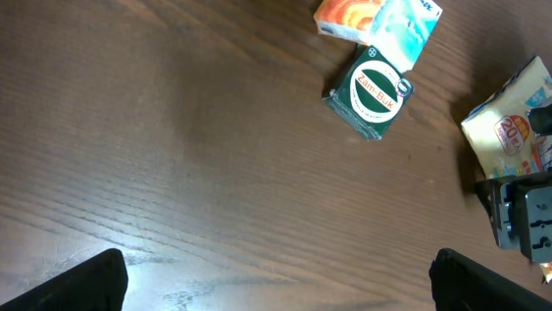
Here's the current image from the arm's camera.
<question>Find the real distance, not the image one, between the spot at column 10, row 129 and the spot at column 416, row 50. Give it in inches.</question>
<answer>13.4</answer>
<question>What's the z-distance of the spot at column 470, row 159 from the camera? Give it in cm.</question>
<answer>34.7</answer>
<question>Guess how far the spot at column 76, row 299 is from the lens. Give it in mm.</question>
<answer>74</answer>
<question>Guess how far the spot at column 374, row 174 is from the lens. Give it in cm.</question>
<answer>31.4</answer>
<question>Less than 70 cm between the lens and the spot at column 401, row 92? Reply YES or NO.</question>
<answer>YES</answer>
